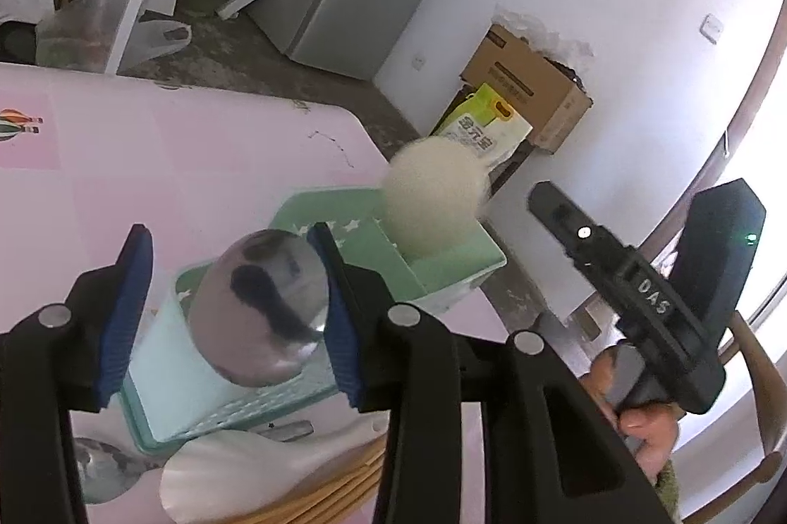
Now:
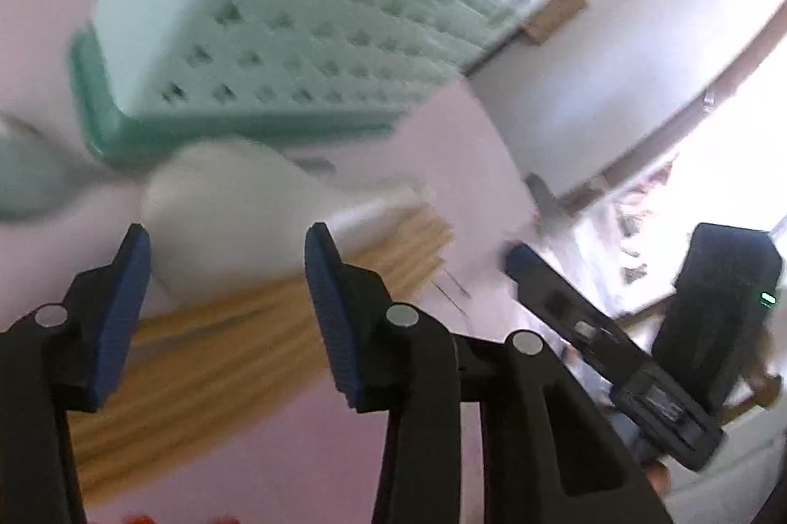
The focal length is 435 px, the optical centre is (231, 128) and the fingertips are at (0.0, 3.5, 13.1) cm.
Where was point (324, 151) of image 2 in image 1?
[308, 411]
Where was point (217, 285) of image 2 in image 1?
[214, 518]
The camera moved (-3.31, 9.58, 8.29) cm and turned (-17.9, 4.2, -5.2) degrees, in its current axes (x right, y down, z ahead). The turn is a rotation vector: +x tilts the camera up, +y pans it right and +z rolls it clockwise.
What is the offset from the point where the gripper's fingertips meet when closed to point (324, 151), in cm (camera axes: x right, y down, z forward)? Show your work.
In image 1: (308, 411)
Lens distortion: too large to triangulate
Depth: about 21.3 cm
Right of the camera = (x - centre x) * depth / focal length = (324 - 231) * 21.3 / 435 = 4.6 cm
Down from the camera = (y - centre y) * depth / focal length = (151 - 128) * 21.3 / 435 = 1.1 cm
From the fingertips = (right, down, depth) - fingertips = (4.6, 1.1, 21.3) - (0.0, 3.5, 13.1) = (4.6, -2.4, 8.2) cm
Between the fingers? no
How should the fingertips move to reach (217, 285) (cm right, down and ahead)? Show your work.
In image 1: (214, 518)
Lens distortion: too large to triangulate
Depth: about 13.5 cm
Right of the camera: about -0.5 cm
Down from the camera: about 5.1 cm
From the fingertips = (right, down, depth) - fingertips = (-0.5, 5.1, 13.5) - (0.0, 3.5, 13.1) = (-0.5, 1.6, 0.4) cm
Between the fingers? maybe
